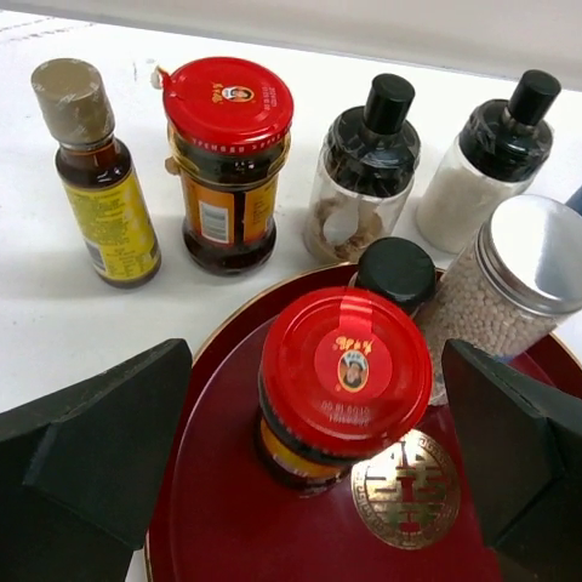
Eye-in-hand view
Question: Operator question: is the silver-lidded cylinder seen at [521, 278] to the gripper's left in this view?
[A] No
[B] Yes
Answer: A

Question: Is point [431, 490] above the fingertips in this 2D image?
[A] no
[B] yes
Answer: A

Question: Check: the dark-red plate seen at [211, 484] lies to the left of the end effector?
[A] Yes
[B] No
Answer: A

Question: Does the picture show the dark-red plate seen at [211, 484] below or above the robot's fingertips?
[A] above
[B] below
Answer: B

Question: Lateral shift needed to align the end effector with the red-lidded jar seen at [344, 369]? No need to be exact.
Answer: right 1 cm

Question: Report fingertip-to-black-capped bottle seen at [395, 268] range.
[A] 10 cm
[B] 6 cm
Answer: A

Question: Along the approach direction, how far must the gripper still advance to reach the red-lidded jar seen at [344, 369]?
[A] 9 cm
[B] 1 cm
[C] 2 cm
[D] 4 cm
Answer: B

